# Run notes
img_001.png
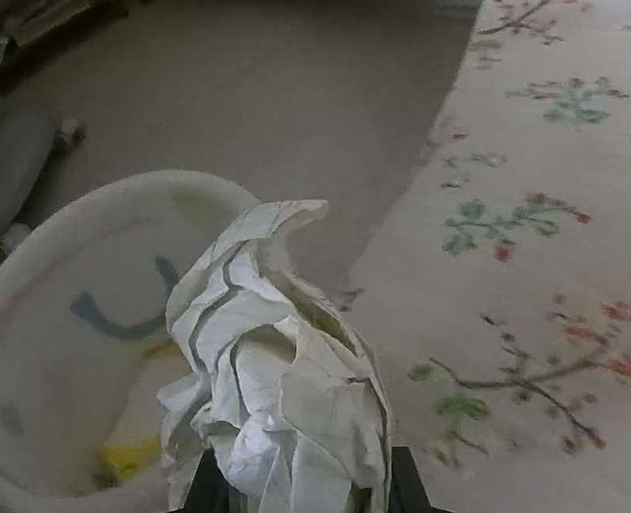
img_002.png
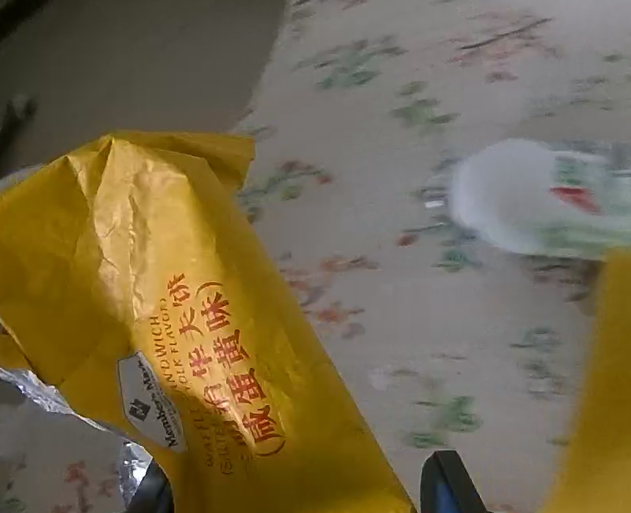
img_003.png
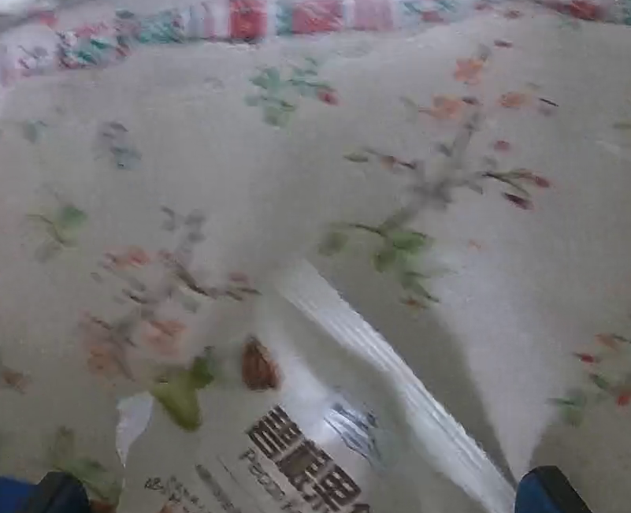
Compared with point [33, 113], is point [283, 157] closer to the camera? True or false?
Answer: True.
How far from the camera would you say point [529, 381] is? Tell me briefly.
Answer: I'd say 5.1 in.
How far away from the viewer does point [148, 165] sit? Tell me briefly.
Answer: Point [148, 165] sits about 7.5 in away.
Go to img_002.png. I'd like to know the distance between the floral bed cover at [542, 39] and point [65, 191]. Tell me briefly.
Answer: Looks like 9.0 in.
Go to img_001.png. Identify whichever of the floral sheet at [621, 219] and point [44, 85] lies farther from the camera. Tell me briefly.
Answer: point [44, 85]
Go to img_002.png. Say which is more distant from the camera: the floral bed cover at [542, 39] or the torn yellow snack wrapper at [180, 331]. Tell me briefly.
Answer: The floral bed cover, I'd say.
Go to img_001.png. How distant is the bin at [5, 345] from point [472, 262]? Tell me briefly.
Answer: Just about 9.8 in.
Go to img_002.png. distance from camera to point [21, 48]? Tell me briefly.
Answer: It's about 49.3 in away.
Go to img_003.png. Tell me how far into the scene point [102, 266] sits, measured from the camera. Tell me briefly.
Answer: About 6.8 in from the camera.
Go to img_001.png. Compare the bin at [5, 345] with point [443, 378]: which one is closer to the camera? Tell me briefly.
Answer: Point [443, 378] is closer to the camera.
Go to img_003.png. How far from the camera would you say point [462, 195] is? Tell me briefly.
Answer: It's roughly 6.2 in from the lens.
